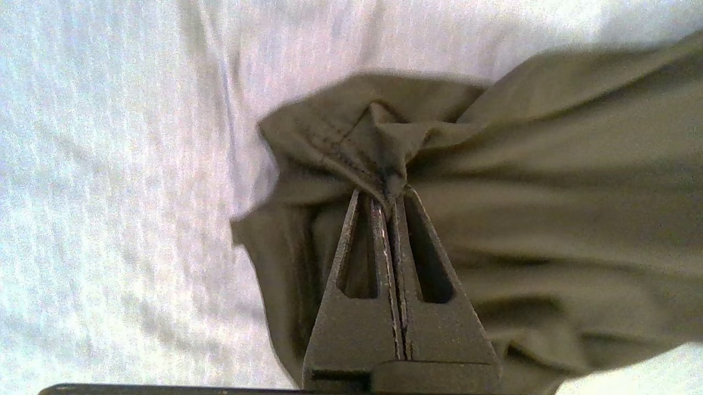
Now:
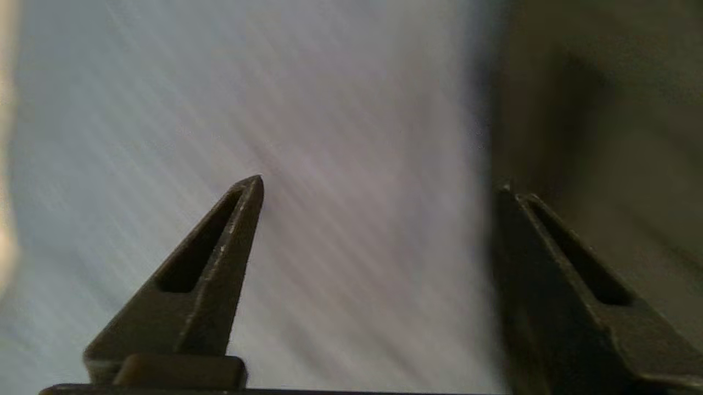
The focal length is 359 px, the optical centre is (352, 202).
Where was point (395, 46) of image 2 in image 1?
[186, 36]
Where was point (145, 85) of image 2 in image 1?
out of view
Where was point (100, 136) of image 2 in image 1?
out of view
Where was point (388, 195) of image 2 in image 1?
[224, 181]
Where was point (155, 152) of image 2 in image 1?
out of view
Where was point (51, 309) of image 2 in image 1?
out of view
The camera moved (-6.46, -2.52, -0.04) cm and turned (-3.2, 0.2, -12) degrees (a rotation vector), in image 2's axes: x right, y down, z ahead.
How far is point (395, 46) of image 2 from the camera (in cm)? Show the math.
Match in image 1: (186, 36)
Lens distortion: small
With the camera's turn undone = (186, 36) rotated by (3.2, -0.2, 12) degrees = (221, -22)
Parallax in x = 221 - 395 = -174 px
Pixels from centre = 221 - 352 = -131 px
Depth = (focal length * move right - pixels from centre * move ahead) / parallax = (359 * (-6.46) - (-131) * (-0.04)) / (-174) = (-2319.14 - 5.24) / (-174) = -2324.38 / (-174) = 13.4 cm
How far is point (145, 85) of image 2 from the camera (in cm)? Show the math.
Match in image 1: out of view, so can't triangulate
Depth ≈ 13.1 cm
